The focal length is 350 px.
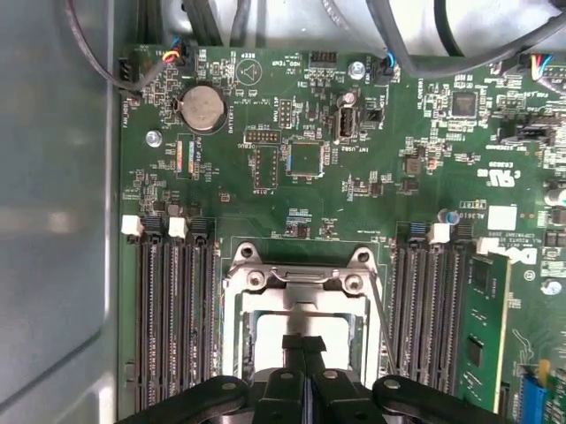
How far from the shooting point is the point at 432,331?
17.1 centimetres

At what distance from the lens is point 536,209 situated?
17.0cm

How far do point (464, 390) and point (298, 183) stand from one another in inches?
4.99

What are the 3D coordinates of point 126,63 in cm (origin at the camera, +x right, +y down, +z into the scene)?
(-7.1, -7.0, 15.7)

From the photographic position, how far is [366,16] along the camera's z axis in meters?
0.177

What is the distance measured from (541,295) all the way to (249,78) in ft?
0.589

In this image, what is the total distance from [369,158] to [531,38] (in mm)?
87

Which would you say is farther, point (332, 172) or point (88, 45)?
point (332, 172)

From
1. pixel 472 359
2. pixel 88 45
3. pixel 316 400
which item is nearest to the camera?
pixel 316 400

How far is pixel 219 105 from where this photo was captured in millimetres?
161

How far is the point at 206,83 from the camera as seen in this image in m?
0.166

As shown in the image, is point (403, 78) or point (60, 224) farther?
point (403, 78)

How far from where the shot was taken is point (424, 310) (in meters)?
0.171

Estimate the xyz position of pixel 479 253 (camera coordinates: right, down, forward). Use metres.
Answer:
(0.087, 0.016, 0.154)

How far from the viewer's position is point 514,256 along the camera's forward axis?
0.172 metres

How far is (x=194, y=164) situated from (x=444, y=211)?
123 millimetres

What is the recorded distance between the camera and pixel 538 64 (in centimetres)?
14.7

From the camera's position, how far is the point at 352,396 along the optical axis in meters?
0.101

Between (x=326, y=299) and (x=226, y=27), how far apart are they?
14.7 centimetres

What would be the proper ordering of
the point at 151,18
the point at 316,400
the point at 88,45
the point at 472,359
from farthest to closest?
the point at 151,18 → the point at 472,359 → the point at 88,45 → the point at 316,400

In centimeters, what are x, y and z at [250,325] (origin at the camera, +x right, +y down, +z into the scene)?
(-1.6, 5.3, 17.1)

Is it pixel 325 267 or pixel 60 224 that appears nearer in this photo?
pixel 60 224

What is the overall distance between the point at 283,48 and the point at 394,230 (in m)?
0.109
